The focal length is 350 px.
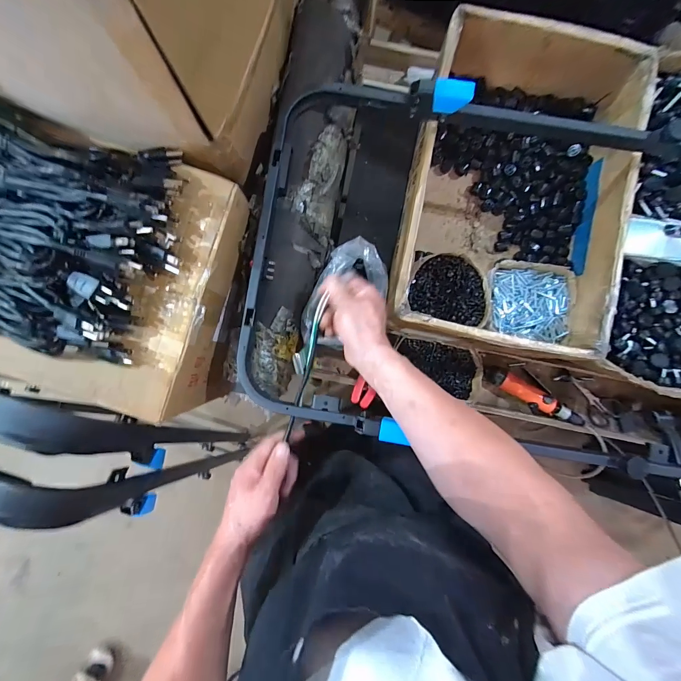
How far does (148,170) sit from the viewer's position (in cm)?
45.1

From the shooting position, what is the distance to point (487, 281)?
0.642 metres

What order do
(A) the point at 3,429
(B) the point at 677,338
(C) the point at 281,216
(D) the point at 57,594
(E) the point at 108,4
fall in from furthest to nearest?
(D) the point at 57,594, (B) the point at 677,338, (C) the point at 281,216, (A) the point at 3,429, (E) the point at 108,4

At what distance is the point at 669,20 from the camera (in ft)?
3.542

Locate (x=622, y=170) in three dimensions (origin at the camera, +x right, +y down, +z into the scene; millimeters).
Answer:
(479, -290, 586)

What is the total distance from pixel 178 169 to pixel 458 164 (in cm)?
54.2

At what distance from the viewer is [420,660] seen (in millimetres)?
224

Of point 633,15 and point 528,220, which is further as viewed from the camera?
point 633,15

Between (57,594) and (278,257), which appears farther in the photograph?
(57,594)

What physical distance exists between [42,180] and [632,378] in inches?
36.09

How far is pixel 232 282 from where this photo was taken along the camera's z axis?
0.550 meters

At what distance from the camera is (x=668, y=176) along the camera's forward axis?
0.708 meters

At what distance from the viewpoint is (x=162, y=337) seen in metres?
0.467

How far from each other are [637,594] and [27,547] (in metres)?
2.002

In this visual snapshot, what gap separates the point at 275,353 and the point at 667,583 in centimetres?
46.1

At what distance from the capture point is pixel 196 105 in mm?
389

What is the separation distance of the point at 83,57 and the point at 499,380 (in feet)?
2.608

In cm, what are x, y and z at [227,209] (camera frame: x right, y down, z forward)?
(-15.3, -17.8, 46.8)

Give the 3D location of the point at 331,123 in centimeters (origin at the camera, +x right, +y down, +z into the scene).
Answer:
(-1.4, -33.8, 53.5)

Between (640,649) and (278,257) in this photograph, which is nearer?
(640,649)

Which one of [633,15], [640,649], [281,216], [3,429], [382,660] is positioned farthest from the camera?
[633,15]

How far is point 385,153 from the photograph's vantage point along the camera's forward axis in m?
0.720

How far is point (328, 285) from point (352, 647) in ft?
1.283
